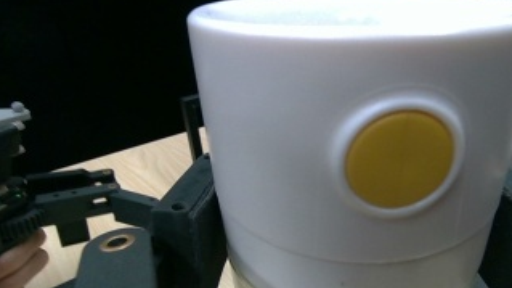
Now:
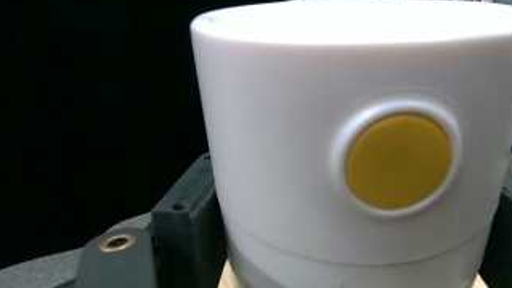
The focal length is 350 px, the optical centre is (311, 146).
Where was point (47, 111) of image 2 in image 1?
out of view
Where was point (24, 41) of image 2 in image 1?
out of view
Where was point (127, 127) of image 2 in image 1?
[46, 80]
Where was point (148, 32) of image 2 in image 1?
out of view
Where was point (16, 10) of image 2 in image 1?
out of view
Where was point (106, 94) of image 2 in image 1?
[18, 38]
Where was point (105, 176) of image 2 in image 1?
[20, 135]
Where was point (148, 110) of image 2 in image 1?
[71, 61]
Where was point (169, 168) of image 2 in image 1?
[98, 129]
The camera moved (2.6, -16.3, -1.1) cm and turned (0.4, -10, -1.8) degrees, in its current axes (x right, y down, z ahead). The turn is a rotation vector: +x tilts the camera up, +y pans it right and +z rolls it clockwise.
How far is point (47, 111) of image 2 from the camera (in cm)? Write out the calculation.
In image 1: out of view, so can't triangulate
Depth by eye ≈ 111.5 cm
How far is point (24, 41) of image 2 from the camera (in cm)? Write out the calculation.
In image 1: out of view, so can't triangulate
Depth by eye ≈ 101.3 cm
